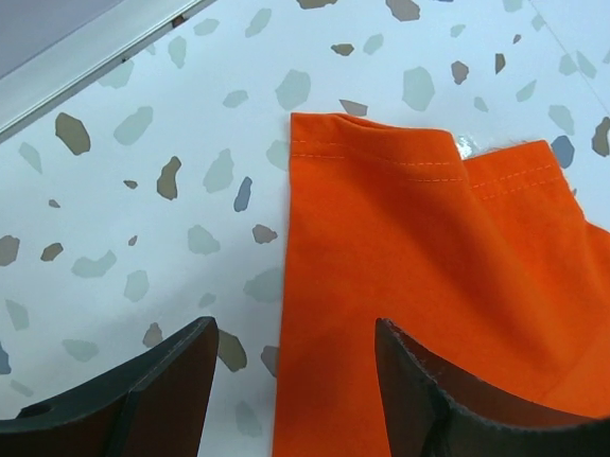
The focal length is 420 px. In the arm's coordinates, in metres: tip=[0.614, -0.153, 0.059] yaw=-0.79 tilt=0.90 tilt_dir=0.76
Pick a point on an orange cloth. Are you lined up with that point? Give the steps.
Orange cloth: at (476, 251)
Where the gripper would land, going straight down: (296, 317)
Gap right in the image ≈ 0.080 m
Gap up in the image ≈ 0.029 m
Image right, in the arm's axes = (cos(yaw), sin(yaw)) = (cos(-0.79), sin(-0.79)) = (0.704, -0.710)
Image up, in the arm's axes = (-sin(yaw), cos(yaw)) = (0.710, 0.704)
Move = gap right × image right + gap up × image up = 0.080 × (0.704, -0.710) + 0.029 × (0.710, 0.704) = (0.077, -0.036) m
New position = tip + move = (0.614, -0.153) + (0.077, -0.036) = (0.691, -0.189) m
Distance to move = √(0.077² + (-0.036)²) = 0.085 m
Lined up (within 0.02 m)? 0.085 ≥ 0.02, so no
